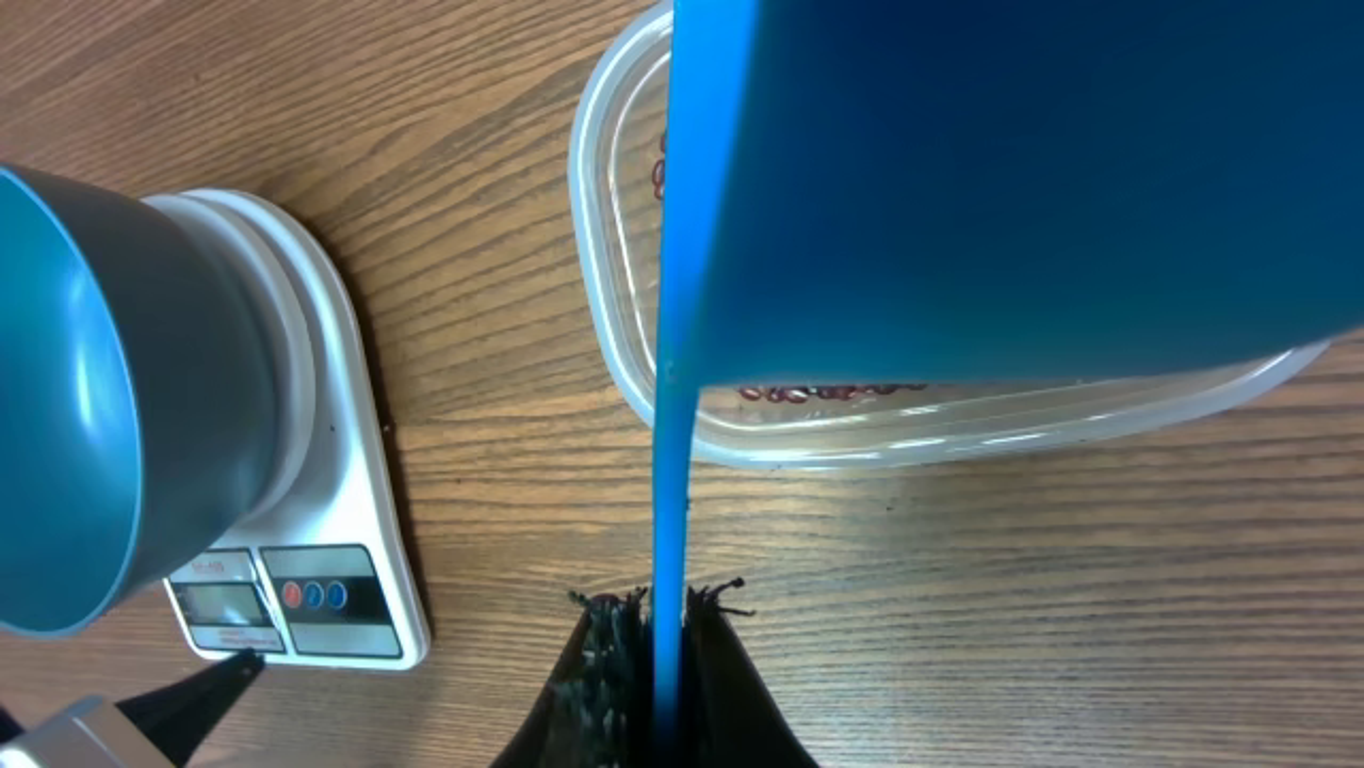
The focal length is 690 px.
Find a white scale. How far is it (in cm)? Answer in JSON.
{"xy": [295, 589], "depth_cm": 31.3}
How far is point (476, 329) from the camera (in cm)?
27.9
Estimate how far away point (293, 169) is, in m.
0.304
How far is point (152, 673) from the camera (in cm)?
39.4
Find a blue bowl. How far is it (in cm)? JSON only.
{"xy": [139, 406], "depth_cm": 20.5}
